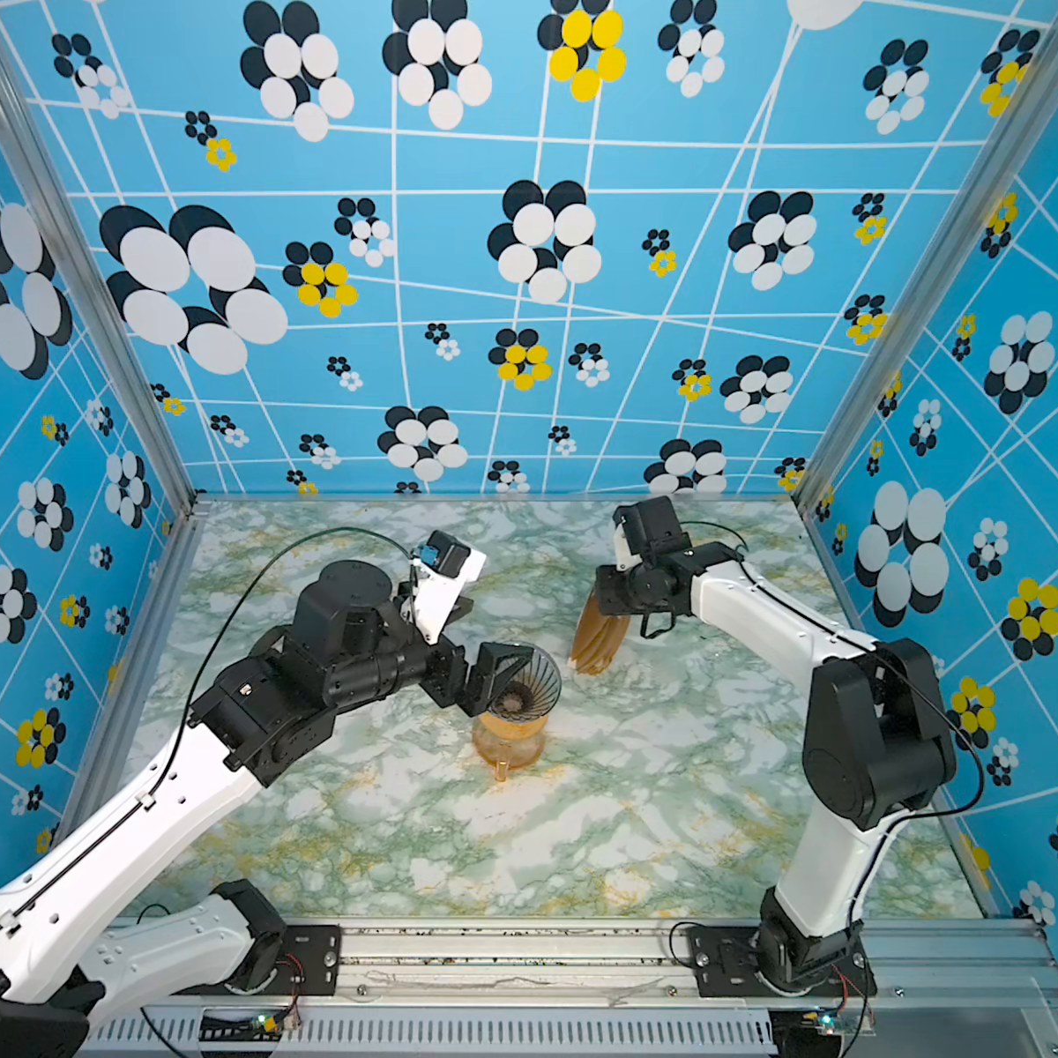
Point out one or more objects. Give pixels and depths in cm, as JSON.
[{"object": "orange glass coffee carafe", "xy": [511, 754], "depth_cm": 90.4}]
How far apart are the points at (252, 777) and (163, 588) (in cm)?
77.9
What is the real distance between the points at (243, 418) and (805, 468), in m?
1.033
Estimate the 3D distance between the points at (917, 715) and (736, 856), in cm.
41.5
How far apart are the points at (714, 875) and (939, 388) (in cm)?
74.9
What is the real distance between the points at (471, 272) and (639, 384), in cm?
34.3
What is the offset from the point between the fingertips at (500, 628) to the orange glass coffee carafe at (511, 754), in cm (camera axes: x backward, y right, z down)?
-25.1, 3.3, 20.4
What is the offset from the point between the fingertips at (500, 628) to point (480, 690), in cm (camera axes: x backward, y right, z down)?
9.1, -2.3, 4.4
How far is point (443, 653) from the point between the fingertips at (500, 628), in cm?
10.7
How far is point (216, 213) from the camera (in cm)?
87.8
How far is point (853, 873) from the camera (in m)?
0.569
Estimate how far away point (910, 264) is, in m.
0.920
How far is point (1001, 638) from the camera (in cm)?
82.7
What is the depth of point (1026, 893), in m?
0.784
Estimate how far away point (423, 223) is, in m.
0.892
